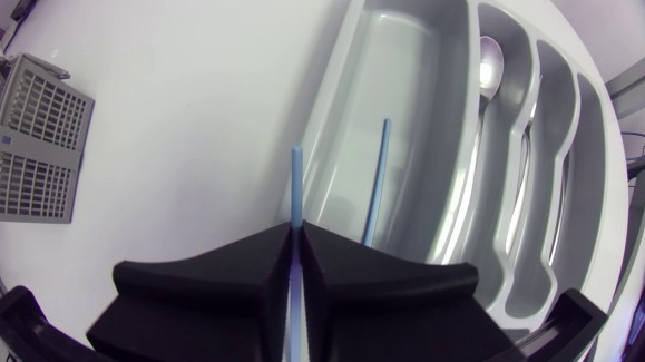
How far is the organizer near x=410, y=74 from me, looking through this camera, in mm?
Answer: 183 mm
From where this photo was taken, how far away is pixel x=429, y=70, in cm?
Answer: 18.3 cm
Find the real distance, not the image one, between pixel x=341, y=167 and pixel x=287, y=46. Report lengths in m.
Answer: 0.111 m
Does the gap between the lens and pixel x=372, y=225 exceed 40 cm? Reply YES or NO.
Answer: NO
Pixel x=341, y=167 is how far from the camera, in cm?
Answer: 17.5 cm
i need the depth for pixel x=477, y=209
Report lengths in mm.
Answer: 171 mm
